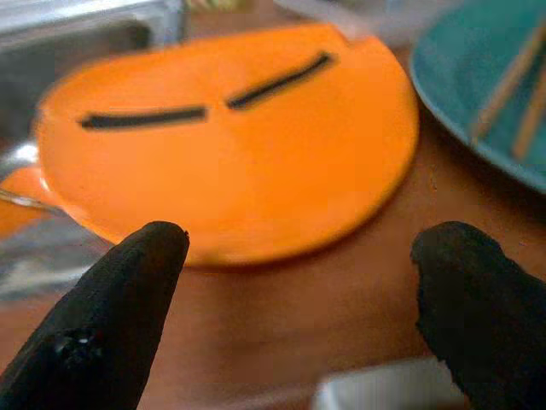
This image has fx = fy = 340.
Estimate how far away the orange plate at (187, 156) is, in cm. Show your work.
Real size ≈ 19.5 cm
Endpoints: (45, 178), (417, 123)
Size in the image = √((417 − 45)² + (178 − 123)²) = 376 px
Distance from the camera = focal length × real size / size in the image = 340 × 19.5 / 376 = 17.6 cm
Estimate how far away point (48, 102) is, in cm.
22.8
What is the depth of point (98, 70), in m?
0.248
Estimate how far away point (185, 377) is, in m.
0.120
